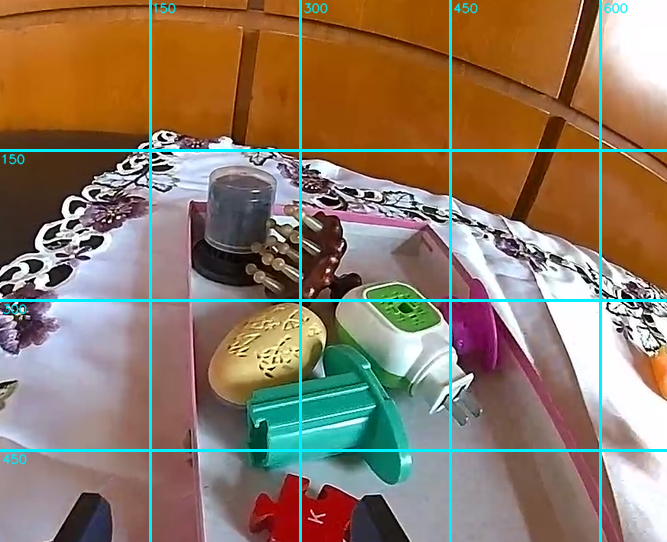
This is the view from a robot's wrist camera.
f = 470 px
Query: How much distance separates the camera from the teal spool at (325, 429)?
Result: 18.3cm
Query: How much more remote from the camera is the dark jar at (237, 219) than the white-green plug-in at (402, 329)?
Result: 5.2cm
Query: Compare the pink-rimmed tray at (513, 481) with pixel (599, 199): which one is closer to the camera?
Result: the pink-rimmed tray at (513, 481)
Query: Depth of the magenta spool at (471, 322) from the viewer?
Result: 26.5cm
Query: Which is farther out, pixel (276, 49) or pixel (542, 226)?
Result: pixel (542, 226)
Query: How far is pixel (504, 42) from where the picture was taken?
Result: 49.7cm
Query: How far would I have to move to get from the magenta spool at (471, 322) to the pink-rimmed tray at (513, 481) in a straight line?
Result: 9.2cm
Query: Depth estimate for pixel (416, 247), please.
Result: 38.0cm
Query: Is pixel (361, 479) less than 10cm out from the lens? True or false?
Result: false
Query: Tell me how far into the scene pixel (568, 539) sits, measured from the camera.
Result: 19.3cm
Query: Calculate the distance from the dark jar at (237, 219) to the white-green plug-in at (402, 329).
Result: 12.0cm
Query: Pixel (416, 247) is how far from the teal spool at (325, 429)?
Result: 22.6cm
